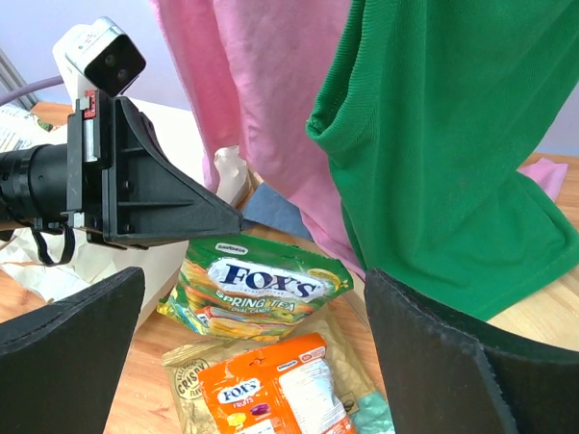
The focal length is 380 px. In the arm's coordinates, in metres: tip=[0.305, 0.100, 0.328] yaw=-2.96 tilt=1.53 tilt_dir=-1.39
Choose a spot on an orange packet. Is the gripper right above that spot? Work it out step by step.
Orange packet: pixel (274, 406)
Going straight down, the gripper lands at: (294, 415)
Error right in the picture ~ -0.019 m
Error up in the picture ~ 0.009 m
Picture right, in the arm's axes = (cos(yaw), sin(yaw)) = (cos(-2.96), sin(-2.96)) = (-0.984, -0.181)
Picture up, in the arm's axes = (-sin(yaw), cos(yaw)) = (0.181, -0.984)
Move = error right * picture right + error up * picture up = -0.019 * (-0.984, -0.181) + 0.009 * (0.181, -0.984) = (0.020, -0.005) m
New position = tip + move = (0.305, 0.100) + (0.020, -0.005) = (0.325, 0.095) m
Length of the move = sqrt(0.020**2 + (-0.005)**2) = 0.021 m
Lined up (within 0.02 m)? 0.021 >= 0.02, so no
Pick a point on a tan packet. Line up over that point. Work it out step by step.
Tan packet: pixel (182, 363)
Going straight down, the gripper lands at: (294, 415)
Error right in the picture ~ -0.129 m
Error up in the picture ~ 0.066 m
Picture right, in the arm's axes = (cos(yaw), sin(yaw)) = (cos(-2.96), sin(-2.96)) = (-0.984, -0.181)
Picture up, in the arm's axes = (-sin(yaw), cos(yaw)) = (0.181, -0.984)
Move = error right * picture right + error up * picture up = -0.129 * (-0.984, -0.181) + 0.066 * (0.181, -0.984) = (0.139, -0.042) m
New position = tip + move = (0.305, 0.100) + (0.139, -0.042) = (0.444, 0.058) m
Length of the move = sqrt(0.139**2 + (-0.042)**2) = 0.145 m
Lined up before the move (within 0.02 m)? 0.145 >= 0.02, so no
